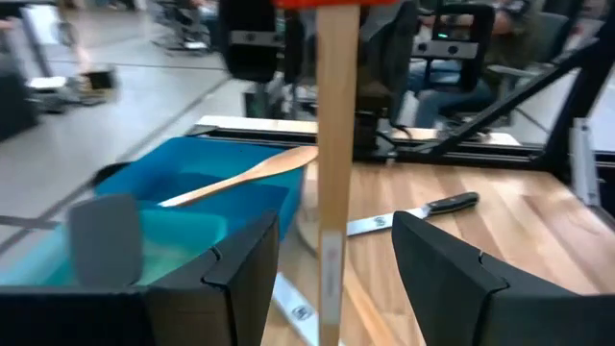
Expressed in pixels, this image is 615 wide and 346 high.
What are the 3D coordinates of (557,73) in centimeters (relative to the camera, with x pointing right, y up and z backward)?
(42.2, 17.4, -52.4)

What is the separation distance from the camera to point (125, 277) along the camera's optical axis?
316 mm

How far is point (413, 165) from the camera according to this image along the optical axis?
643mm

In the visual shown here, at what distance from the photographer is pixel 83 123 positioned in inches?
120.26

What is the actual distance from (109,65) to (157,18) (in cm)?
118.5

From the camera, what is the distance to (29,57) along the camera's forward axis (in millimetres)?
3408

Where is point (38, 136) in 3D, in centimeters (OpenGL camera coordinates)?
(-244.8, 35.1, -278.4)

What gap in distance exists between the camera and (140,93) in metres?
3.710

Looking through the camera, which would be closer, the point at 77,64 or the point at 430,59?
the point at 430,59

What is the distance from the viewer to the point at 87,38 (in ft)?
14.068

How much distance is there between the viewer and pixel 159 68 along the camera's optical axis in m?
4.645

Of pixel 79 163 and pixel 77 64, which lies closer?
pixel 79 163

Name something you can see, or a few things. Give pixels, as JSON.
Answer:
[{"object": "handle", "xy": [334, 164]}]

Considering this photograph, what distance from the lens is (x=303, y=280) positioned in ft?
1.239

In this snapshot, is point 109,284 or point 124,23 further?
point 124,23

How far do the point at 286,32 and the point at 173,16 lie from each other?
5.122 metres

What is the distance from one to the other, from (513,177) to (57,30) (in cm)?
499.3

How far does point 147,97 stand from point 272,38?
3966 mm
